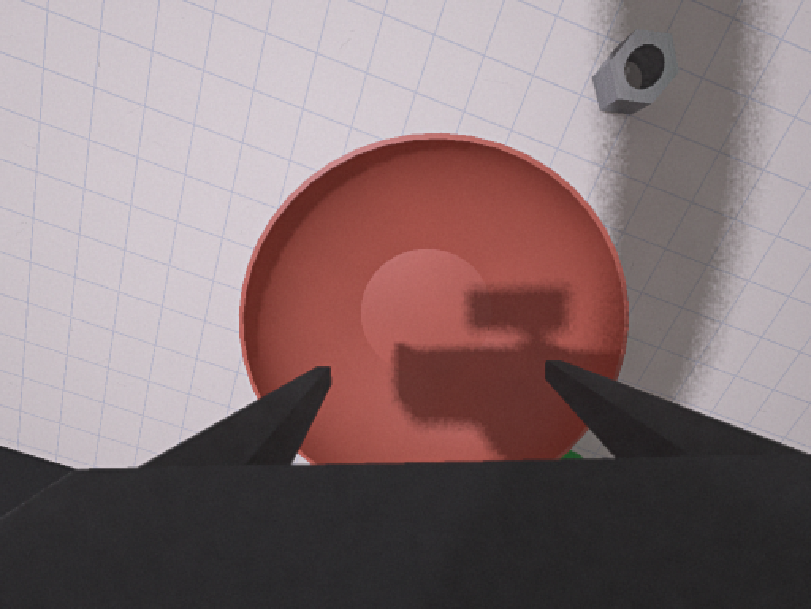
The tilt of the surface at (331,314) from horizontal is 35°.
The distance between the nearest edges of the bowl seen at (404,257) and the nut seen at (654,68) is 9 cm.
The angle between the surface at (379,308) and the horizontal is 0°.
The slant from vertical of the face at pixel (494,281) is 59°.
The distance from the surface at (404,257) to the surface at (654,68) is 20 cm.
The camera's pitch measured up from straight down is 14°.
